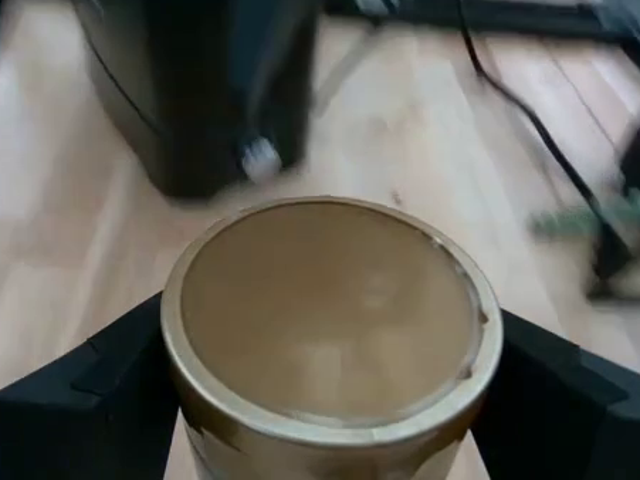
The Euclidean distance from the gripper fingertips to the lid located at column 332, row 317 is 2.0 cm.
